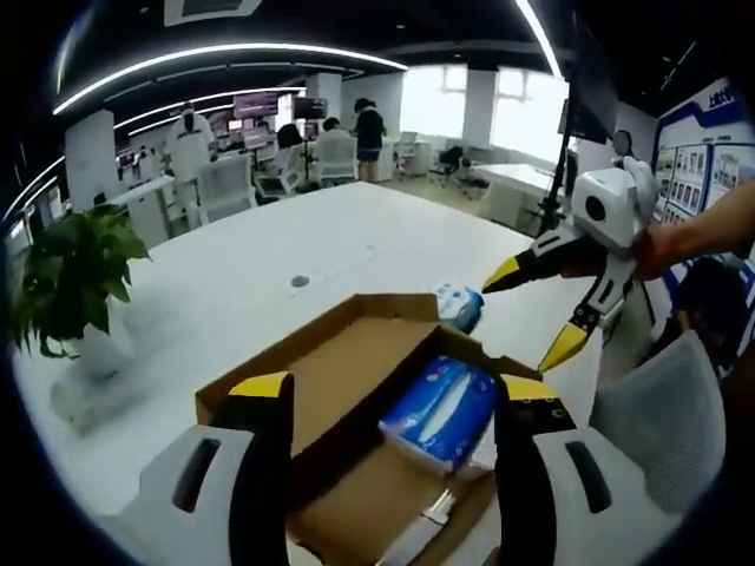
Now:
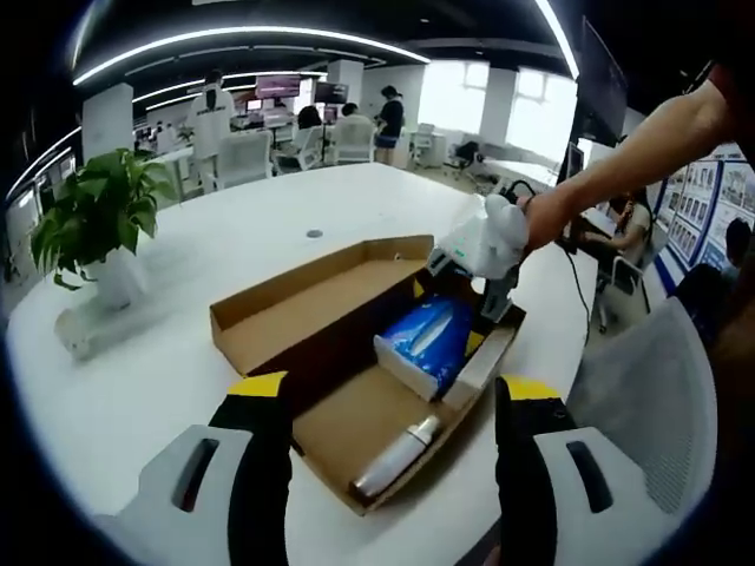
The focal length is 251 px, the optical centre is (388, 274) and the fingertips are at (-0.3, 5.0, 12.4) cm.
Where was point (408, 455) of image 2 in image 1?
[425, 537]
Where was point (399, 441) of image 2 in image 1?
[414, 525]
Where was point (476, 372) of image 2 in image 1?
[488, 451]
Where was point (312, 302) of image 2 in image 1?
[303, 384]
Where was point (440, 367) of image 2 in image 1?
[454, 447]
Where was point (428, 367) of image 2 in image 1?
[440, 450]
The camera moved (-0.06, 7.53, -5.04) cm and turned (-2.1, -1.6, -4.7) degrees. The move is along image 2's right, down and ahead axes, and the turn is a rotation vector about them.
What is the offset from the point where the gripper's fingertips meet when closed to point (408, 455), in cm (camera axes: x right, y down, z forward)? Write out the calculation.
In image 1: (425, 537)
Lens distortion: too large to triangulate
Estimated depth ≈ 19.4 cm
Right of the camera ≈ 1.9 cm
Down from the camera ≈ 17.4 cm
Offset = (right, down, depth) − fingertips = (1.9, 17.4, 19.4) − (-0.3, 5.0, 12.4) = (2.2, 12.4, 7.0) cm
If I closed now, would that point be between the fingertips? no
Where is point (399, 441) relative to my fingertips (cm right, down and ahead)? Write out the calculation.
In image 1: (414, 525)
Lens distortion: too large to triangulate
Estimated depth ≈ 20.9 cm
Right of the camera ≈ 1.1 cm
Down from the camera ≈ 16.6 cm
Offset = (right, down, depth) − fingertips = (1.1, 16.6, 20.9) − (-0.3, 5.0, 12.4) = (1.4, 11.6, 8.5) cm
If I closed now, would that point be between the fingertips? no
